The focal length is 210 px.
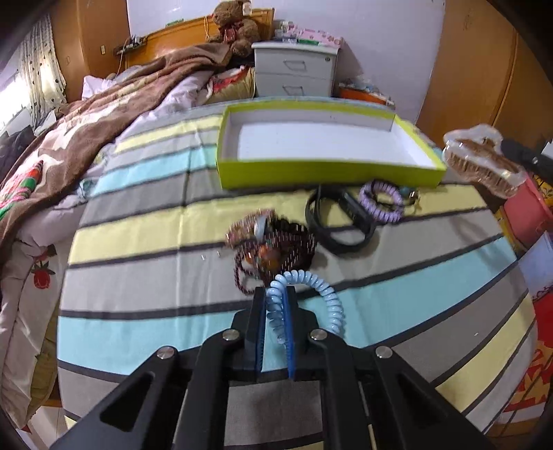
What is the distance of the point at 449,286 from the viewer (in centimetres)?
14.5

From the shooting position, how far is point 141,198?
0.647 ft

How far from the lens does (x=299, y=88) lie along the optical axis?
2.762ft

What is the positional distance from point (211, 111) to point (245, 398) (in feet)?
1.297

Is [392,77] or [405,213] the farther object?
[392,77]

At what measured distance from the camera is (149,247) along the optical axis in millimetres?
164

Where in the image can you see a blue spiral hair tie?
(305,294)

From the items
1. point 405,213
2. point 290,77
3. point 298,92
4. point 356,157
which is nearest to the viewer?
point 405,213

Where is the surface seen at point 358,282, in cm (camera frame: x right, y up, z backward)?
(6.5, -3.4, -15.1)

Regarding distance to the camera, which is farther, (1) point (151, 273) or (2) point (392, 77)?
(2) point (392, 77)

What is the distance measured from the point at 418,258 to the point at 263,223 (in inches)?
5.68

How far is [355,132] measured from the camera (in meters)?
0.278

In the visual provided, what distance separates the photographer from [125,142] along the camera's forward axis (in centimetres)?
28.0

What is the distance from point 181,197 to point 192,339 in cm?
13.5

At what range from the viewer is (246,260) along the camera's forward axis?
16.0 centimetres

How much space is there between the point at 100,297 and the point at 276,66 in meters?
1.086

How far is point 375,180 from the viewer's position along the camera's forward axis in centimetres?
20.3

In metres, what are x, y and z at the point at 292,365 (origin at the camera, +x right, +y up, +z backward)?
(0.007, -0.043, -0.063)
